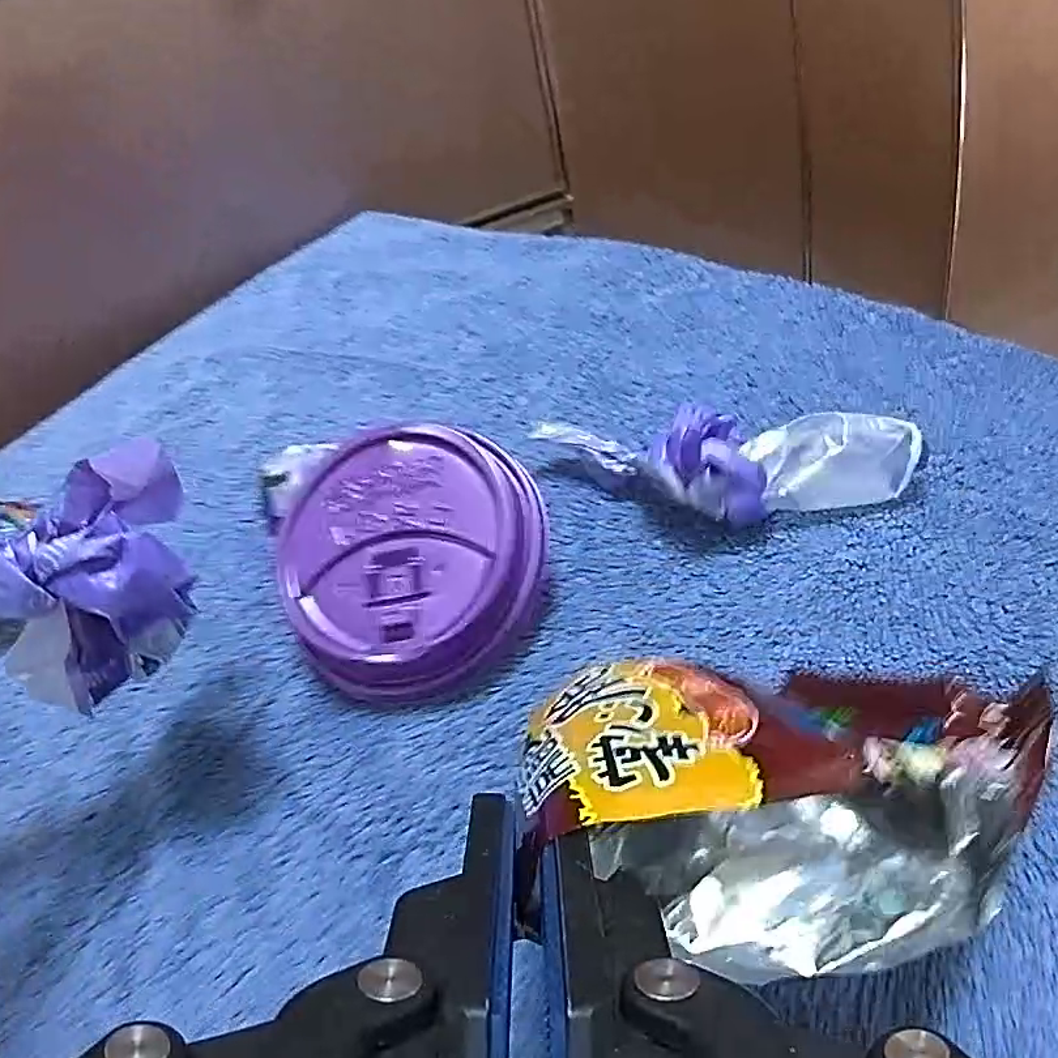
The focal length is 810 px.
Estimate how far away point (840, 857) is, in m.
0.111
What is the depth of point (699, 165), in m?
0.643
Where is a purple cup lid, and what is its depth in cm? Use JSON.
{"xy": [416, 546], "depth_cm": 22.2}
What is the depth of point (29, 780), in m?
0.230
